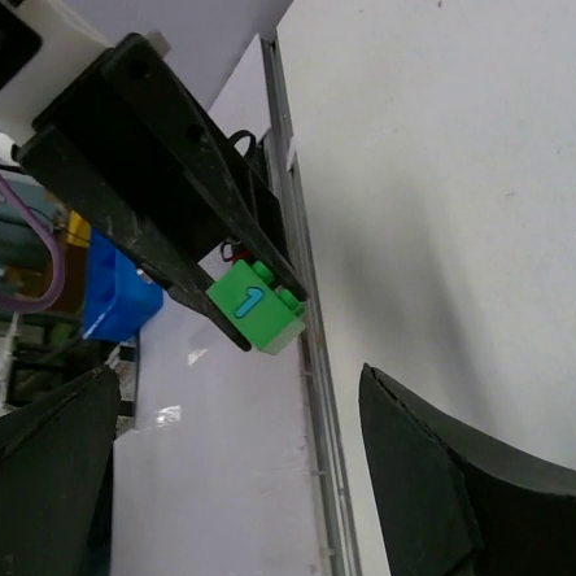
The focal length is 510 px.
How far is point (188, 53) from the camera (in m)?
0.760
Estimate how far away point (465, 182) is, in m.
0.363
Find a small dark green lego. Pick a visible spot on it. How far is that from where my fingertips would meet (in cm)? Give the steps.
Where the fingertips would meet: pixel (239, 375), depth ≈ 14.9 cm
Small dark green lego: pixel (267, 314), depth ≈ 19.2 cm
Ahead = object depth - fingertip depth = 19.2 - 14.9 = 4.3 cm
Right of the fingertips ≈ 0.9 cm
Down from the fingertips ≈ -1.8 cm
Distance = √(ahead² + right² + down²) = √(4.3² + 0.9² + (-1.8)²) = 4.7 cm
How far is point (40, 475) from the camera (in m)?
0.096
